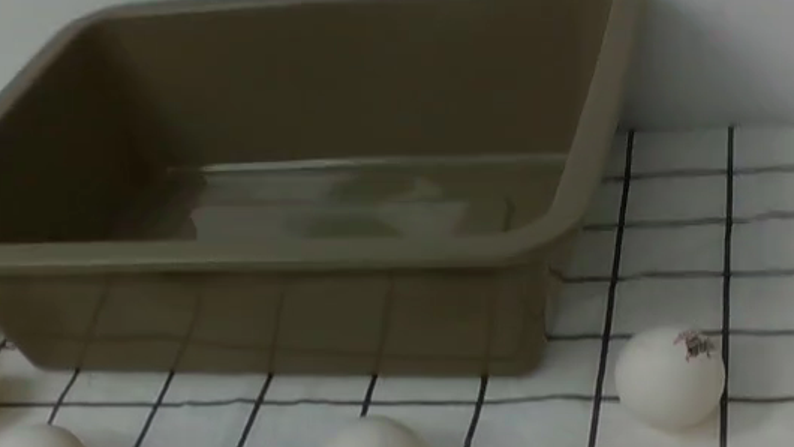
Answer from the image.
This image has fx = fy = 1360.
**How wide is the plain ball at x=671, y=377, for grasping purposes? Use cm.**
3.9 cm

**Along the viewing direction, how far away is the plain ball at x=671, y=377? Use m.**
0.481 m

